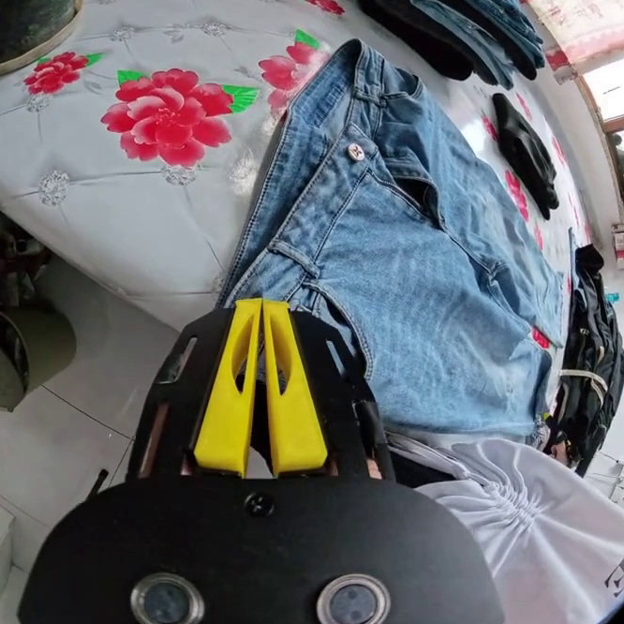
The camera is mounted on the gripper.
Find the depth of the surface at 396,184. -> The surface at 396,184 is at a depth of 29.8 centimeters.
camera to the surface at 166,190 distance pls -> Relative to the camera, the surface at 166,190 sits at a depth of 20.0 centimeters.
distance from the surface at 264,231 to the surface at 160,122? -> The surface at 264,231 and the surface at 160,122 sit about 16.3 centimeters from each other.
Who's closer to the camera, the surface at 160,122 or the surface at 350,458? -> Of the two, the surface at 160,122 and the surface at 350,458, the one nearest the camera is the surface at 350,458.
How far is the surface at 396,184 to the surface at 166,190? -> The real-world distance between the surface at 396,184 and the surface at 166,190 is approximately 26.3 centimeters.
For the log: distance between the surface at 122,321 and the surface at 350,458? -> The distance separating the surface at 122,321 and the surface at 350,458 is roughly 113.5 centimeters.
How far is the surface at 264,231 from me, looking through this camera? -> The distance between the camera and the surface at 264,231 comes out to 23.2 centimeters.
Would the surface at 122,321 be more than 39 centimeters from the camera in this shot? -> Yes.
